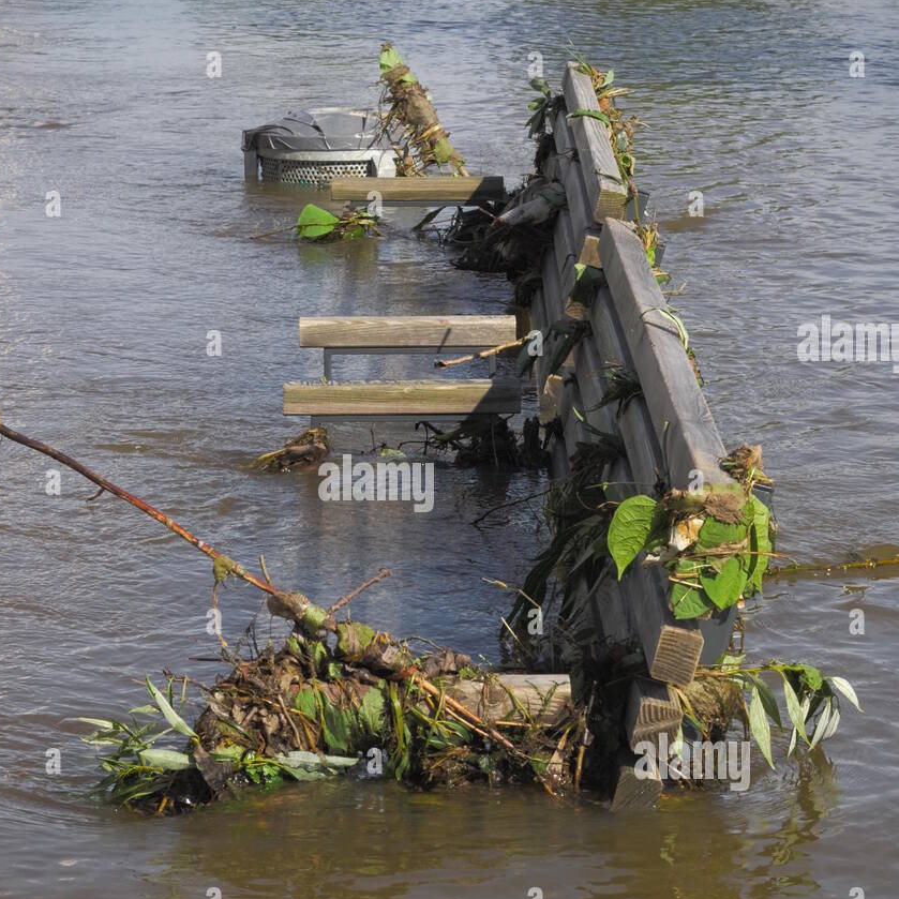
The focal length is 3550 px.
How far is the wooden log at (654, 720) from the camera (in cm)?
1027.3
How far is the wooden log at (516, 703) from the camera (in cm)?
1094.5
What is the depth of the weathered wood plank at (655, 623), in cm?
1003.9
